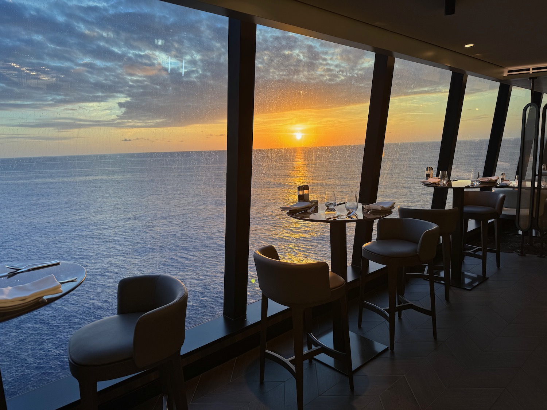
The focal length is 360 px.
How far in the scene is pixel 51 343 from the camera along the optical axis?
219 cm

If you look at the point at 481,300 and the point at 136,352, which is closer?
the point at 136,352

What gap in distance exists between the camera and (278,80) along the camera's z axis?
9.98 feet

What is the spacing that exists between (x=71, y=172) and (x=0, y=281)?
86 cm

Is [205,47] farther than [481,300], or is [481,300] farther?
[481,300]

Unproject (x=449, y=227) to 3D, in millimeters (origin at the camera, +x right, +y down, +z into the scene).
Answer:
(1682, 216, 3428)

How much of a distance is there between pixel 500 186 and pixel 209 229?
162 inches

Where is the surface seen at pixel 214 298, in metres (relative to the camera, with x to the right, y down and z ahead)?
(-0.47, 0.75, 2.89)

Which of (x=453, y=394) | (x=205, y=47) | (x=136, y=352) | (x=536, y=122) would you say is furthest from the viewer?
(x=536, y=122)

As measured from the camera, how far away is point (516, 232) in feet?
20.2

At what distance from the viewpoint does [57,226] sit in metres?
2.23

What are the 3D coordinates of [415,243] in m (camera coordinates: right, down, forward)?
(1.18, 0.32, 2.99)

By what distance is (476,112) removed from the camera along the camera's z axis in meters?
5.89

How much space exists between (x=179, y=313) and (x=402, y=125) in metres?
3.94

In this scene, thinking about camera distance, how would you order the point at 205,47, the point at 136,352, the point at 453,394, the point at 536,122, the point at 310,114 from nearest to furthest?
the point at 136,352 < the point at 453,394 < the point at 205,47 < the point at 310,114 < the point at 536,122

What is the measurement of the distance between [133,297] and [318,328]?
170 centimetres

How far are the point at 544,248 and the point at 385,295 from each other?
321 cm

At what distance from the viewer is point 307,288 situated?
6.51 feet

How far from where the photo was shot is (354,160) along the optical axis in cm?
391

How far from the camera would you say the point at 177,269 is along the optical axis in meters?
2.82

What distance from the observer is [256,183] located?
3023 mm

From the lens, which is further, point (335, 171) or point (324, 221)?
point (335, 171)

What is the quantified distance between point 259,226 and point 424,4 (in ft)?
6.91
